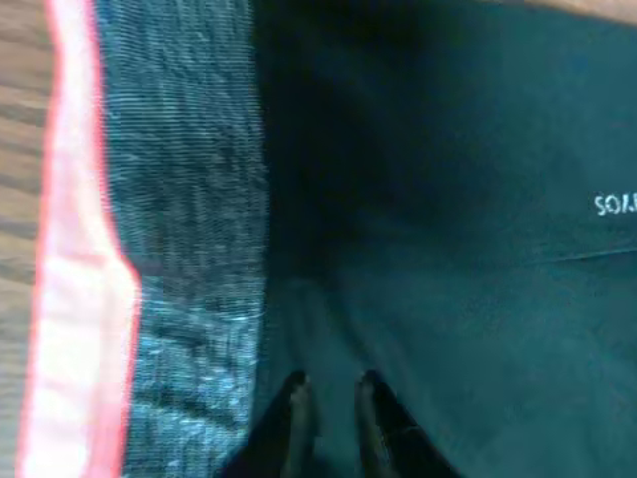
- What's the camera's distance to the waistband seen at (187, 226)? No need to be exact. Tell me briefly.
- Maybe 0.13m.
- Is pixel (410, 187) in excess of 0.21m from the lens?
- no
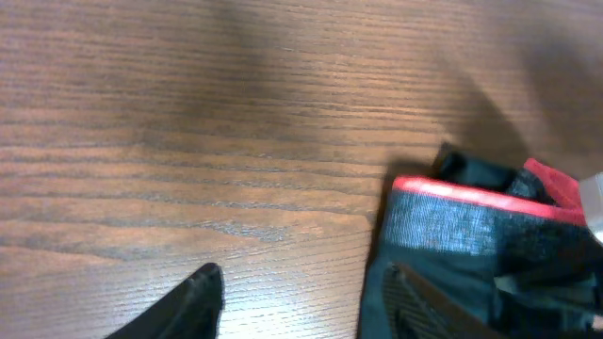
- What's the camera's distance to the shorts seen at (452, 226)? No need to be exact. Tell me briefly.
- Maybe 0.22m.
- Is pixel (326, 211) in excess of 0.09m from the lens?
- yes
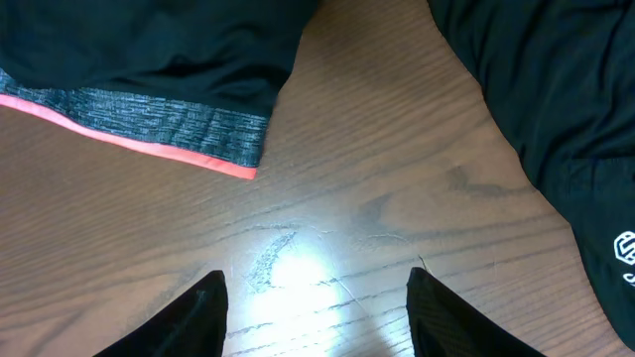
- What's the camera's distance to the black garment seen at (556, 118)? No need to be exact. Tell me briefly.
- Maybe 0.22m.
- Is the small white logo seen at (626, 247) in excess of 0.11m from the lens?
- yes
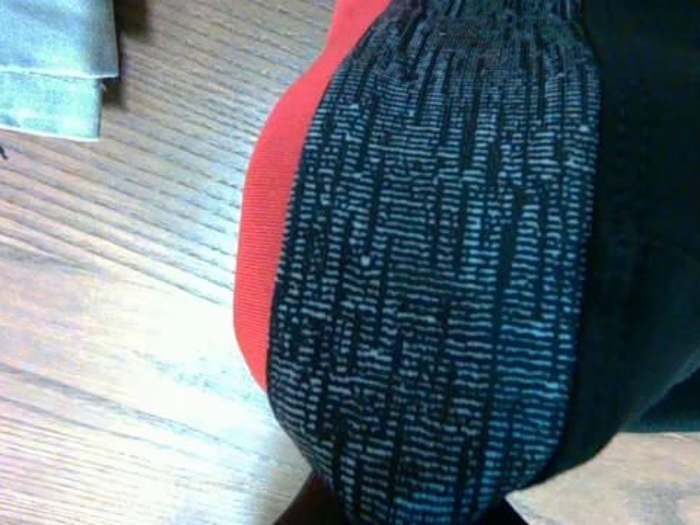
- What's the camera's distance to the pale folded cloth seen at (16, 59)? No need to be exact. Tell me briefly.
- Maybe 0.12m.
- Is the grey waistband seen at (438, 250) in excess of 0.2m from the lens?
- no
